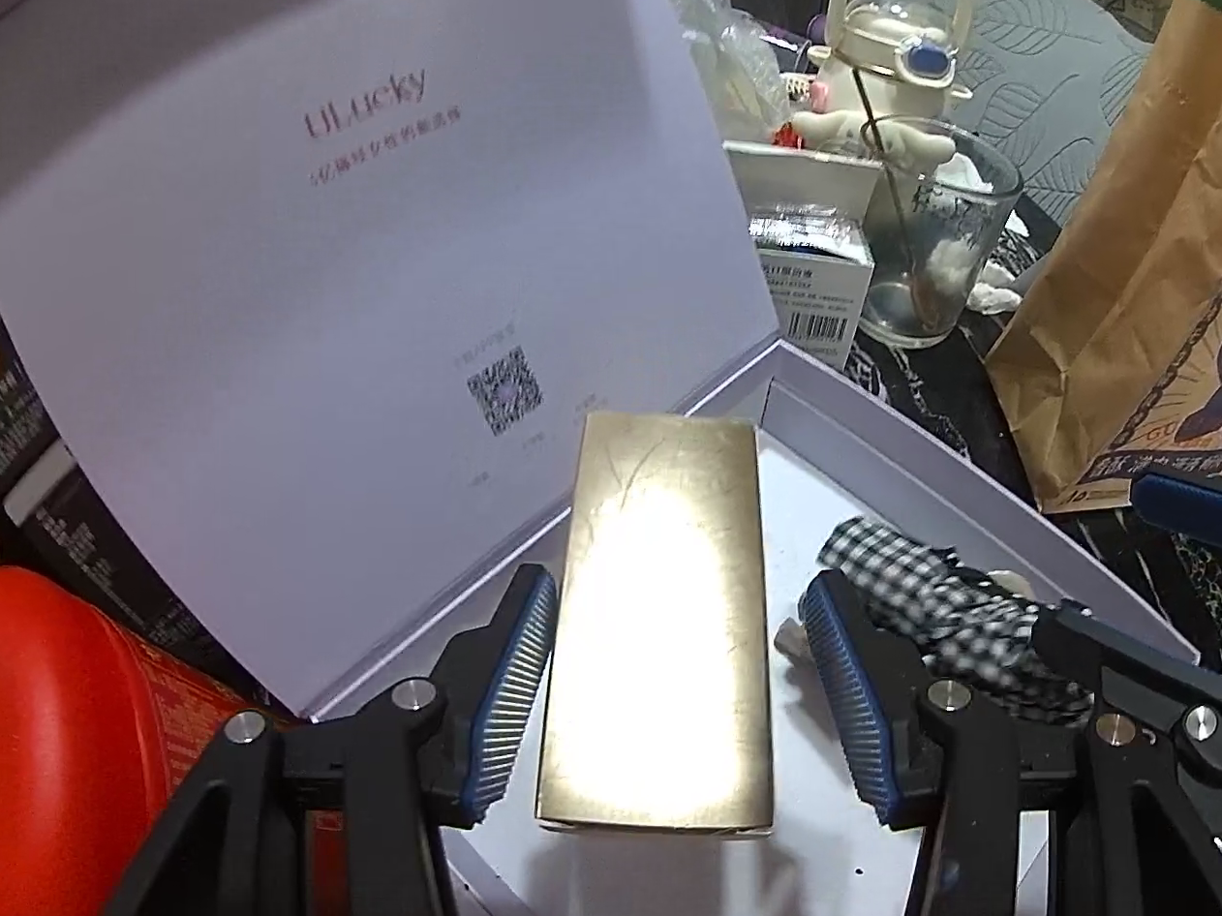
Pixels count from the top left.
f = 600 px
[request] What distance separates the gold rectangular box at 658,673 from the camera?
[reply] It's 10.9 centimeters away.
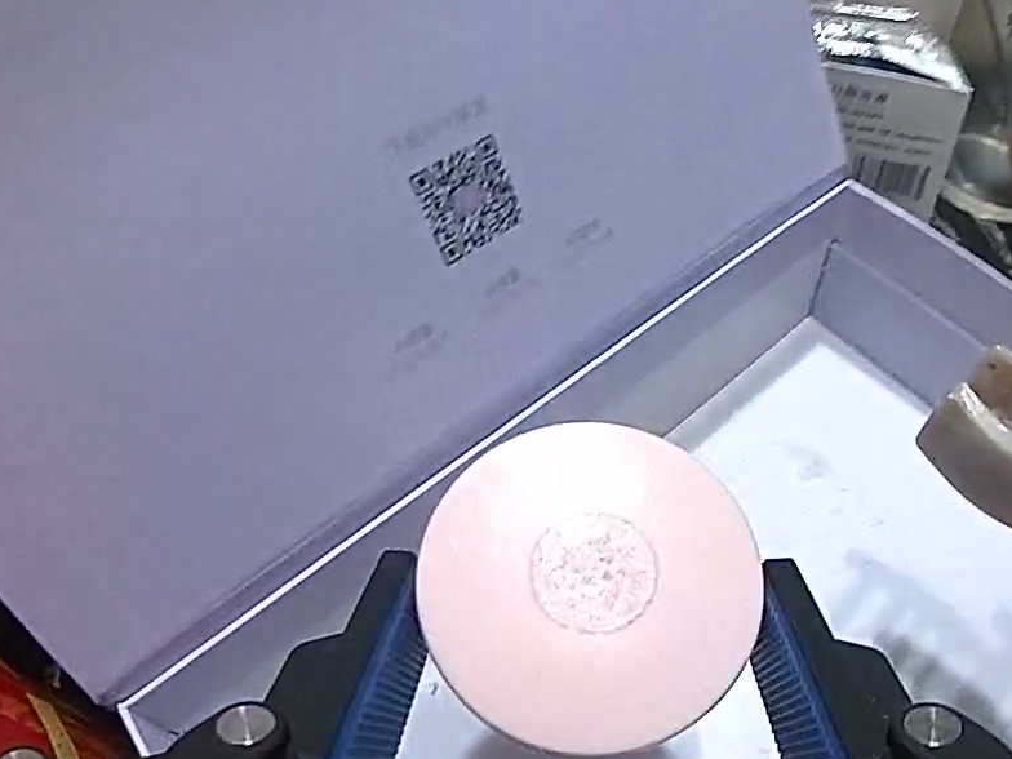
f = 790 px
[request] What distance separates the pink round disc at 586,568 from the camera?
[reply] It's 10.8 centimeters away.
